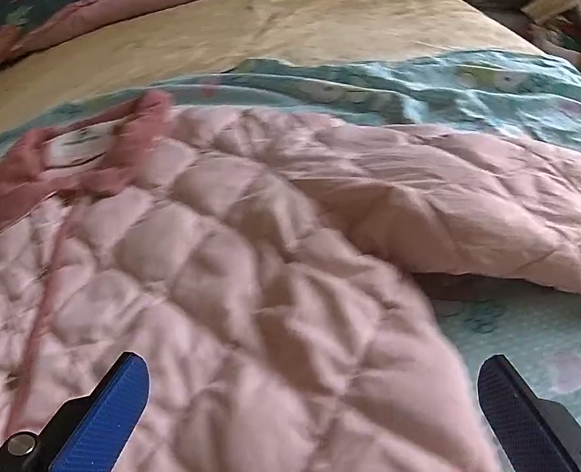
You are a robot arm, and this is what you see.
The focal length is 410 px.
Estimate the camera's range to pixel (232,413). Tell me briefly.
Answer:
Maybe 0.181 m.
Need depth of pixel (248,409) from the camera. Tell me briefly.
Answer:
That's 0.181 m.
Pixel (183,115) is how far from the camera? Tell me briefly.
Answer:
It's about 0.414 m away.
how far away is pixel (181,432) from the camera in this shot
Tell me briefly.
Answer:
About 0.181 m.
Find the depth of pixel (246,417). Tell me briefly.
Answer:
Approximately 0.179 m.
